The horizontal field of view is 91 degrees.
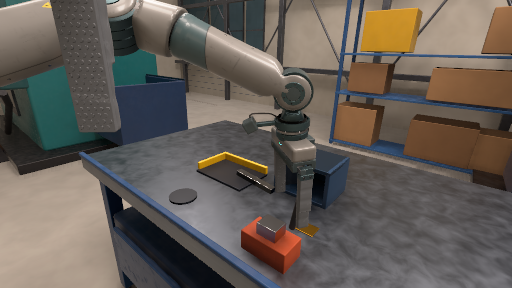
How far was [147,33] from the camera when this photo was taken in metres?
0.41

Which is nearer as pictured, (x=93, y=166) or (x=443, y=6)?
(x=93, y=166)

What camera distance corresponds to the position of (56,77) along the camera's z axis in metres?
3.05

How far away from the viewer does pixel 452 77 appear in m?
2.92

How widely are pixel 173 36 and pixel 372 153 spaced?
3.78 m

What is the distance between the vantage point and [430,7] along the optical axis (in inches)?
168.67

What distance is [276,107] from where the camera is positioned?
251.62 inches

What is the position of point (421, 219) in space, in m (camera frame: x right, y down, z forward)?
(0.544, 0.248, 0.828)

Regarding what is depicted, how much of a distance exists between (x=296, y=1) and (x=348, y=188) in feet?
19.25

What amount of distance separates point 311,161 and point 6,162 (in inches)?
163.69

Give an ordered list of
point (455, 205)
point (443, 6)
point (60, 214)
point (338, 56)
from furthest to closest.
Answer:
point (338, 56) > point (443, 6) > point (60, 214) > point (455, 205)

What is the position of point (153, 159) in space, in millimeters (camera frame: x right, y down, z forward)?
(-501, 76, 1231)

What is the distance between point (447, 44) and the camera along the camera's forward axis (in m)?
4.26

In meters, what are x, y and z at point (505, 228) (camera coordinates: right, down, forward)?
(0.787, 0.267, 0.795)

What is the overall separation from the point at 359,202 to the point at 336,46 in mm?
5251

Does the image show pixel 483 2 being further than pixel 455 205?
Yes

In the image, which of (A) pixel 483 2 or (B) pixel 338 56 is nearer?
(A) pixel 483 2

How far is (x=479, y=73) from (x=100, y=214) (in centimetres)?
408.8

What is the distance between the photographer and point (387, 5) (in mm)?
4364

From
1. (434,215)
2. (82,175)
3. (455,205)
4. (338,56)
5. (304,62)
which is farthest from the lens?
(304,62)

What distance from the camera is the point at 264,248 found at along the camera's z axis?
626 millimetres

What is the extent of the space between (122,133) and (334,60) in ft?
14.88

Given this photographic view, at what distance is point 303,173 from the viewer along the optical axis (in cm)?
45.5
